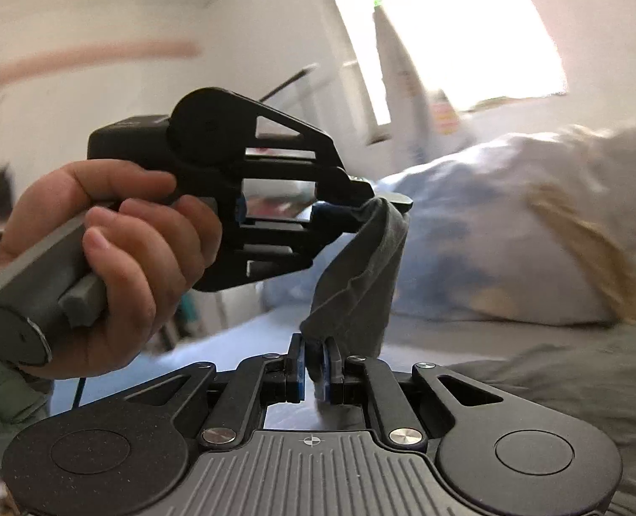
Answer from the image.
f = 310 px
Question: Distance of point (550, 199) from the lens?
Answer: 385 millimetres

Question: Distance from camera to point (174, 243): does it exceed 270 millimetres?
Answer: no

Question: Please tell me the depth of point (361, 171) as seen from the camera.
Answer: 1449 millimetres

